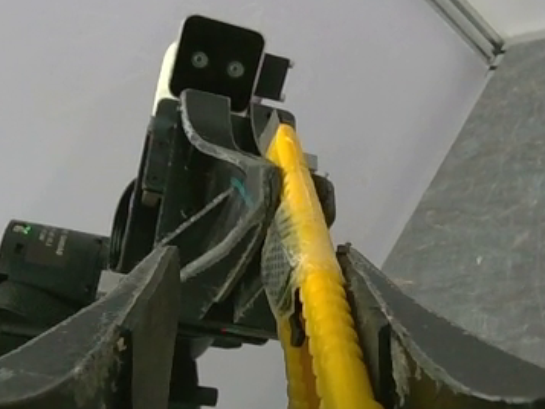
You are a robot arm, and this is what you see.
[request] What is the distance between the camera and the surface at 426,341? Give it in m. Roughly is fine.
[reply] Approximately 0.09 m
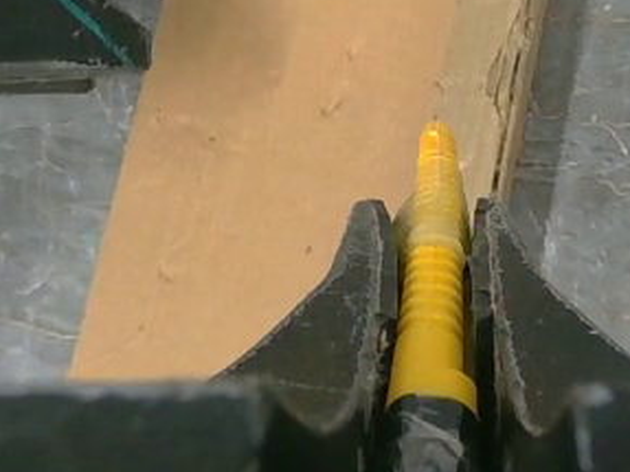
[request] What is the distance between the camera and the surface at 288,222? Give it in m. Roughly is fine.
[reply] Approximately 0.28 m
